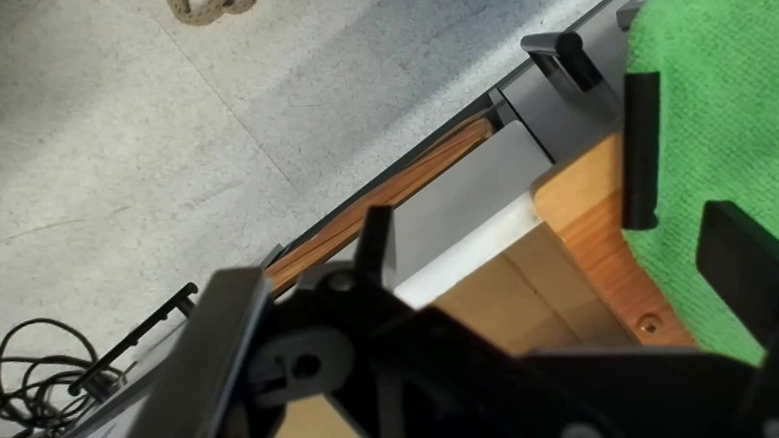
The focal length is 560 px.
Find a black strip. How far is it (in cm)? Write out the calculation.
Pixel: (641, 138)
Opposite edges: (640, 229), (642, 73)
Size in pixels = √((642 - 640)² + (229 - 73)²) = 156 px
Physical size ≈ 4.4 cm
Distance from the camera = focal length × physical size / size in pixels = 560 × 4.4 / 156 = 15.8 cm
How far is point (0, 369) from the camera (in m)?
0.869
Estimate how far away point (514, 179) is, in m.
0.233
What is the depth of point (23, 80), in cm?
77.5
